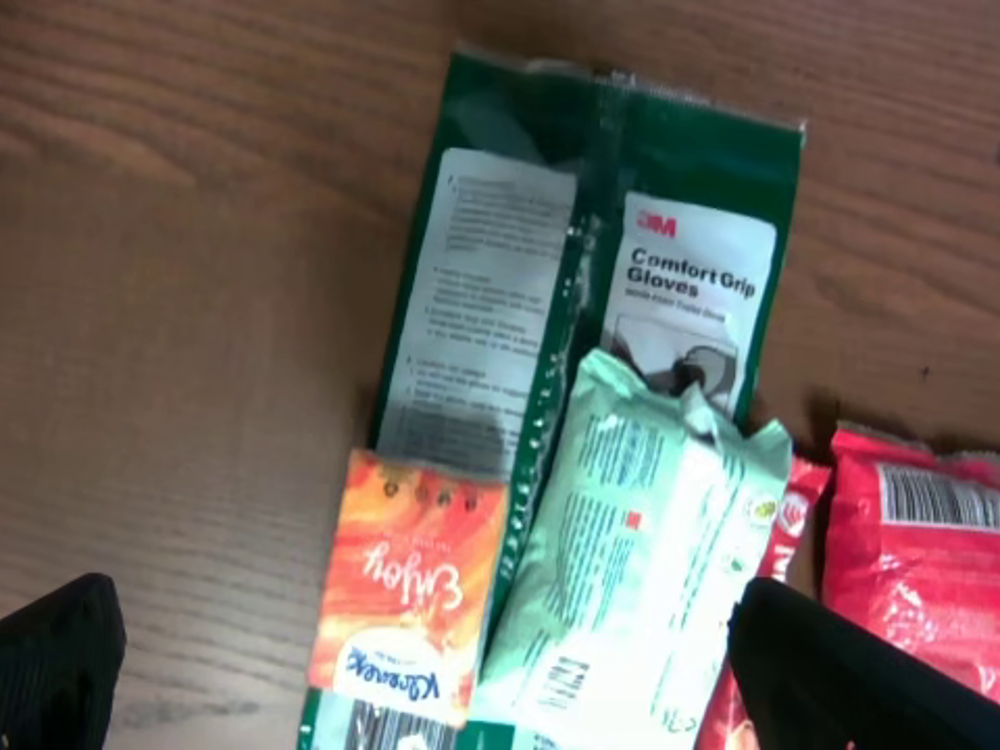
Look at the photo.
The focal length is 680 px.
Query: With the camera looking straight north, which compass direction, east or west, leads from the pale green wipes packet located at [663, 488] toward the orange tissue packet located at [419, 534]?
Result: west
Query: If the gripper sweeps from the far left of the camera view to the far right, does it pass the pale green wipes packet located at [663, 488] after or before passing its current position?
Result: after
